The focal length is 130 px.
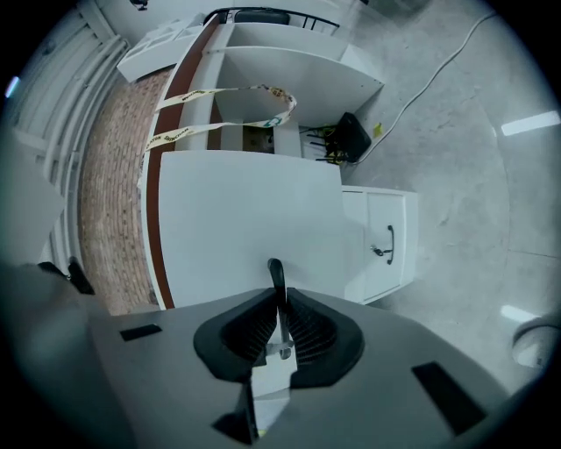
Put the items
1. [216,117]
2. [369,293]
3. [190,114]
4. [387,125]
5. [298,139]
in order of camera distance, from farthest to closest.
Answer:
1. [298,139]
2. [216,117]
3. [387,125]
4. [369,293]
5. [190,114]

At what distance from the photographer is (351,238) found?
29.4cm

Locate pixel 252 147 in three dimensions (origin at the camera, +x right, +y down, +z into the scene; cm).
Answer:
(-18.2, -48.7, 75.6)

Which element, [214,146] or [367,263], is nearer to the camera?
[367,263]

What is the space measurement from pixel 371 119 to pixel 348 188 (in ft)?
1.714

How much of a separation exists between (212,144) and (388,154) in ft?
2.434

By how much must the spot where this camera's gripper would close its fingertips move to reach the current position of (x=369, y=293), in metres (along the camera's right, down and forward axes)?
(0.258, 0.143, 0.209)

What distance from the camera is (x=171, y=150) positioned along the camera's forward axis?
0.216 metres

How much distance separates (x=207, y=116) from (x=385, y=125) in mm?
658

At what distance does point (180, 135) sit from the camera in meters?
0.161

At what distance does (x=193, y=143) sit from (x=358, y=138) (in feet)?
2.278

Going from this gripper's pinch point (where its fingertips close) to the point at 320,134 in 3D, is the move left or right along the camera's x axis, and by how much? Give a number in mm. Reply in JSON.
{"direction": "right", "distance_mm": 248}

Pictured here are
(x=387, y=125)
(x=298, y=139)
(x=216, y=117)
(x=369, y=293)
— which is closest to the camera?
(x=369, y=293)

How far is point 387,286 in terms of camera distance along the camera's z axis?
0.330 metres

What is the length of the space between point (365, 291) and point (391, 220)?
0.709 ft

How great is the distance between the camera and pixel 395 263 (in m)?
0.332

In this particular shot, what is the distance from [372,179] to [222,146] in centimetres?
78.9

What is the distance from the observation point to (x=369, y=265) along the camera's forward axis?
310mm

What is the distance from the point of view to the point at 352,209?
0.960 ft

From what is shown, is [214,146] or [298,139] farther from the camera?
[298,139]

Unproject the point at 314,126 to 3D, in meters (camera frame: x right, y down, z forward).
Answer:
(0.198, -0.603, 0.692)

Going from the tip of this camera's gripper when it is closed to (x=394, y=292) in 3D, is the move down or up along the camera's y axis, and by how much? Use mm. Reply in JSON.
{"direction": "down", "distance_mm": 234}

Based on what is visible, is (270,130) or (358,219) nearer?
(358,219)

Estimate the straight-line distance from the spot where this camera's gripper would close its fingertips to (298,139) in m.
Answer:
0.783

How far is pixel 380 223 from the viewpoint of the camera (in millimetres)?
312

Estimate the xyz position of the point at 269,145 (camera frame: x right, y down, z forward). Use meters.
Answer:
(-0.078, -0.507, 0.764)

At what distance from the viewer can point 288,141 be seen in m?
0.662
